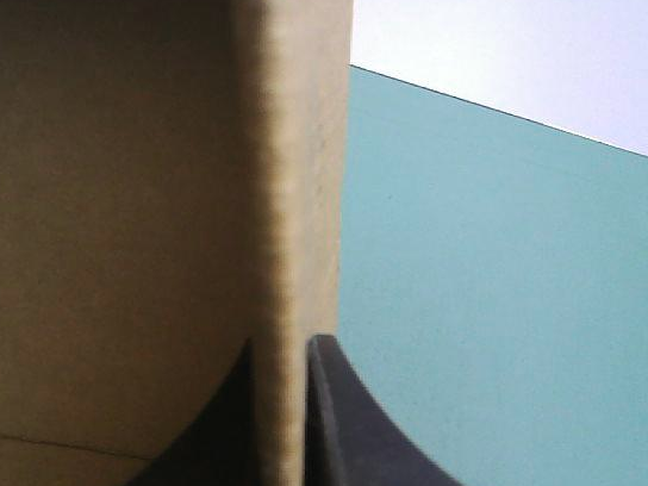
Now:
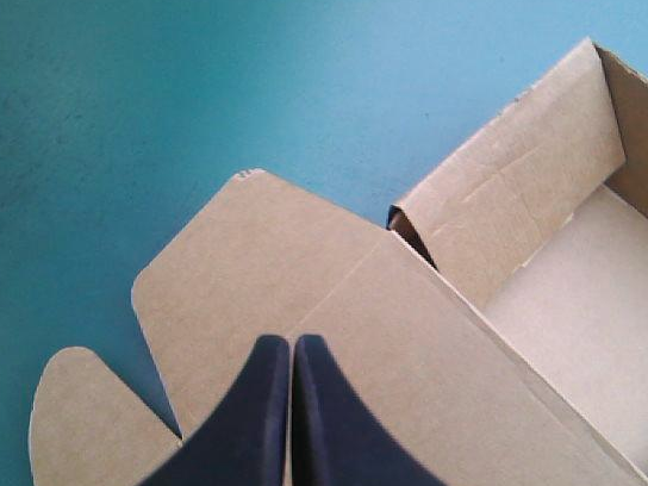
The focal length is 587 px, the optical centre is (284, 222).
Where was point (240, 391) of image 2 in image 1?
on the gripper
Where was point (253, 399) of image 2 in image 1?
on the gripper
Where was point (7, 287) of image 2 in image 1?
out of view
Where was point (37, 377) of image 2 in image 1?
out of view
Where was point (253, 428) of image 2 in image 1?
on the gripper
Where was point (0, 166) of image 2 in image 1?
out of view
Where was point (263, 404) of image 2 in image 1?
on the gripper
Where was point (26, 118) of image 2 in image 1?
out of view
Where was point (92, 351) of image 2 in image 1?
out of view
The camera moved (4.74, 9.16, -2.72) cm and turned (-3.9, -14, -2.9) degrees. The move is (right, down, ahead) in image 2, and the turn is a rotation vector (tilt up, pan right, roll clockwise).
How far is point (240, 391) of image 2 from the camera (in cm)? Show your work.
Same point in image 1: it moves with the camera, so can't triangulate
Estimated depth ≈ 9.4 cm
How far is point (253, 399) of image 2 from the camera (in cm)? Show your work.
Same point in image 1: it moves with the camera, so can't triangulate
Estimated depth ≈ 9.1 cm
